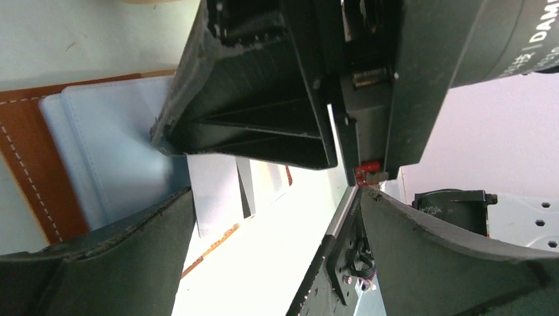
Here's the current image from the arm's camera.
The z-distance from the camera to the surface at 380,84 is sixty-two millimetres.
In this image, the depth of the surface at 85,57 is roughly one hundred sixteen millimetres.
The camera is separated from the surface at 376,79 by sixty-two millimetres.
